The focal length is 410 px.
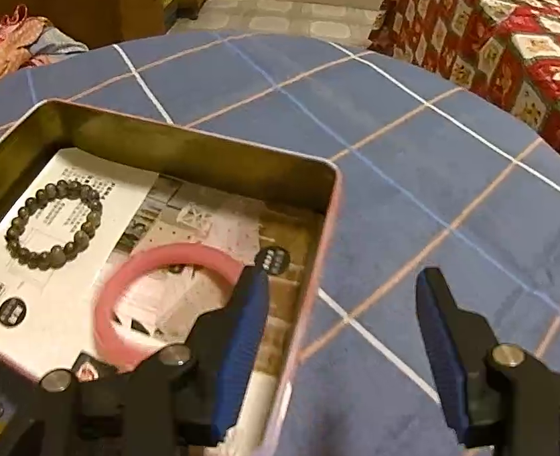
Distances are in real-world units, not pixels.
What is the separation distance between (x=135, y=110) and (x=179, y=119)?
0.039 meters

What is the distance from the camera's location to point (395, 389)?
7.04 inches

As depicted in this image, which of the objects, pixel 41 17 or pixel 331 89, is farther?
pixel 41 17

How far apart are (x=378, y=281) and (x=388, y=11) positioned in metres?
1.395

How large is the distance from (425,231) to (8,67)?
1.131m

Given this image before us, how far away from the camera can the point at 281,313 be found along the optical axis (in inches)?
7.96

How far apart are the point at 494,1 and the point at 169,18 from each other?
60.40 inches

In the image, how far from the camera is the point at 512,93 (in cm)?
53.4

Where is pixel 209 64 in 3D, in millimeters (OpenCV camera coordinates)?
(-66, -143, 343)

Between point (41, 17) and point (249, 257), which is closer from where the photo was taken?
point (249, 257)

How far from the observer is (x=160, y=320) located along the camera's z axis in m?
0.197

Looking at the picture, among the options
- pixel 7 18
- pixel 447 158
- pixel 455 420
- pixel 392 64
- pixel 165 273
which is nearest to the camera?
pixel 455 420

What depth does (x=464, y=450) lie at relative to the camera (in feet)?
0.510

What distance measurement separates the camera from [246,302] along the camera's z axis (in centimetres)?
10.3

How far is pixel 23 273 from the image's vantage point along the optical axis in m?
0.205

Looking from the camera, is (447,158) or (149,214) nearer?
(149,214)

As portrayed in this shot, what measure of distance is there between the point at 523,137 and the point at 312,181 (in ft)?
0.689

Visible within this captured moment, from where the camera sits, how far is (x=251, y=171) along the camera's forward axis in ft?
0.756

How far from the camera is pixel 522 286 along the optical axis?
8.35 inches

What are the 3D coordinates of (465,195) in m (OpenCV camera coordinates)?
(0.126, -0.020, 0.260)

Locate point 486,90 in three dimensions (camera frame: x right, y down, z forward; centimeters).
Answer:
(36.5, -23.9, 63.4)

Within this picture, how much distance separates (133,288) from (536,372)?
19.1 cm

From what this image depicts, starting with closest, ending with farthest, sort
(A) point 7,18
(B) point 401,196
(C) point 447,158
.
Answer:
(B) point 401,196, (C) point 447,158, (A) point 7,18
